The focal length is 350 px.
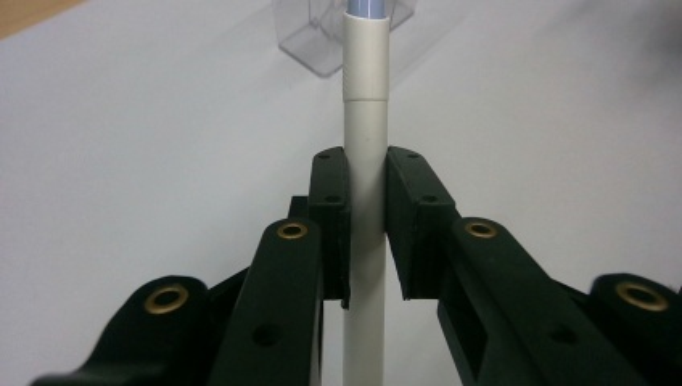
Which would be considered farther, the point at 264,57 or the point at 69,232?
the point at 264,57

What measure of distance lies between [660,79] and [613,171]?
0.396 feet

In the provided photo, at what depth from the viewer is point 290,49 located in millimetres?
292

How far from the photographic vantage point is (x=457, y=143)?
0.862ft

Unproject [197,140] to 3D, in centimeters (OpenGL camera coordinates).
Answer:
(-10.7, 3.9, -25.8)

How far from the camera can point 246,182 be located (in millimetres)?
242

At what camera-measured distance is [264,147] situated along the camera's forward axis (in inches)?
10.09

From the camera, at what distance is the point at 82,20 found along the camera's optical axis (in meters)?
0.319

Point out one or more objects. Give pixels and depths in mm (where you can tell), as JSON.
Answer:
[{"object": "clear holder", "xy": [322, 36]}, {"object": "pen", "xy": [365, 113], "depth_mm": 100}]

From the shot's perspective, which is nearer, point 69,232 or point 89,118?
point 69,232

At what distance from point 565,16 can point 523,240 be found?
9.96 inches

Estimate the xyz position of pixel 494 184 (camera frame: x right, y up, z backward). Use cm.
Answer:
(10.9, 0.7, -24.7)

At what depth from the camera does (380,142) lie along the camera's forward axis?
0.105m

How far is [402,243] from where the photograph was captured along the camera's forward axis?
0.293ft

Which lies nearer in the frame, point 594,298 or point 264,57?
point 594,298

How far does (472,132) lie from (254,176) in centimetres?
16.6

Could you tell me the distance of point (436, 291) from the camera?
0.282ft

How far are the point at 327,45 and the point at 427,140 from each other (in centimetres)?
10.4
